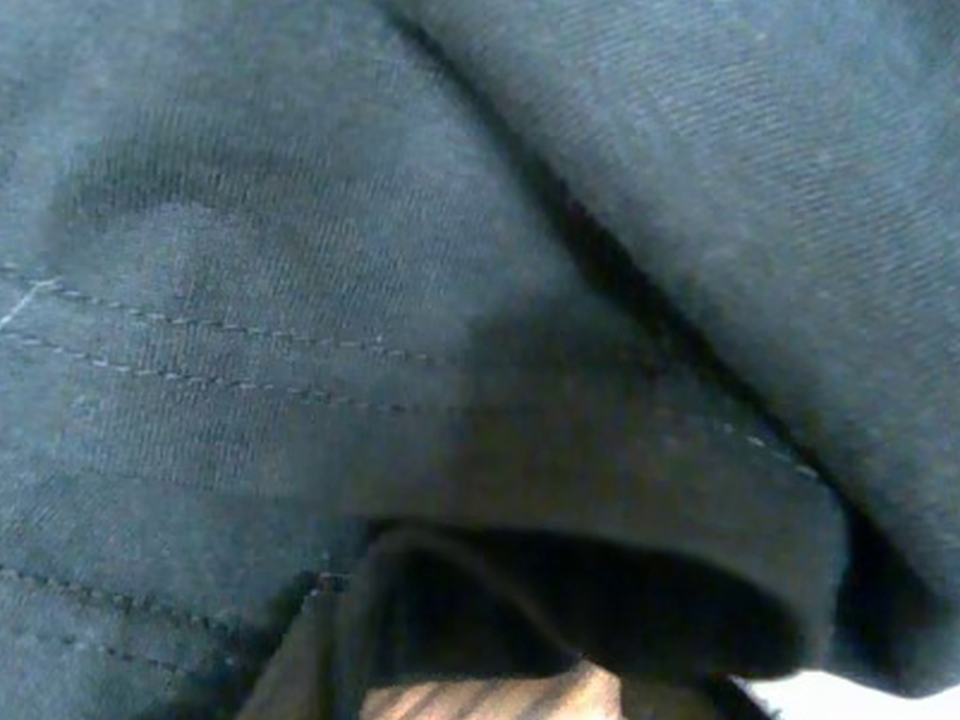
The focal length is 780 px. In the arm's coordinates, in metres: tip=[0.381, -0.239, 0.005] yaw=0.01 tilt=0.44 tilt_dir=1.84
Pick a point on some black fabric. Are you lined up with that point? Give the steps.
Black fabric: at (661, 233)
Spot straight below the gripper: (479, 610)
Gap right in the image ≈ 0.020 m
Gap up in the image ≈ 0.046 m
Image right, in the arm's axes = (cos(yaw), sin(yaw)) = (cos(0.01), sin(0.01)) = (1.000, 0.010)
Image up, in the arm's axes = (-sin(yaw), cos(yaw)) = (-0.010, 1.000)
Move = gap right * image right + gap up * image up = 0.020 * (1.000, 0.010) + 0.046 * (-0.010, 1.000) = (0.020, 0.046) m
New position = tip + move = (0.381, -0.239) + (0.020, 0.046) = (0.401, -0.193) m
Length of the move = sqrt(0.020^2 + 0.046^2) = 0.050 m
Lined up (within 0.02 m)? 0.050 >= 0.02, so no
